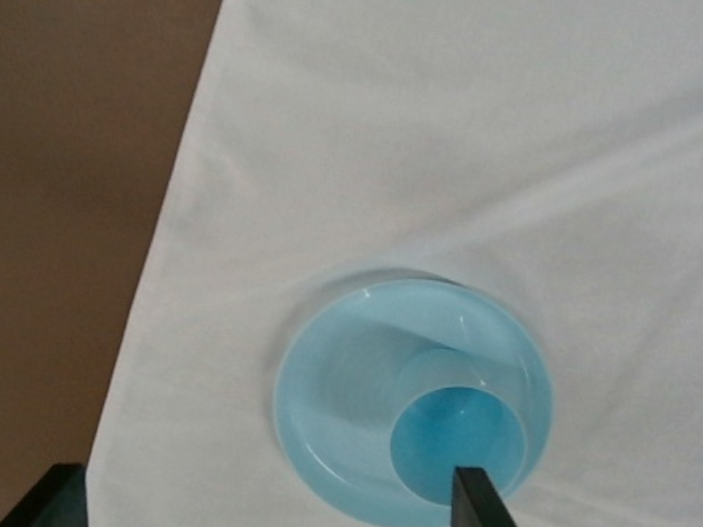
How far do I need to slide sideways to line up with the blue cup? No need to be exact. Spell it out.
Right by eight centimetres.
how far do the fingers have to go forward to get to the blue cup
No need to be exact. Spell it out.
Twenty-five centimetres.
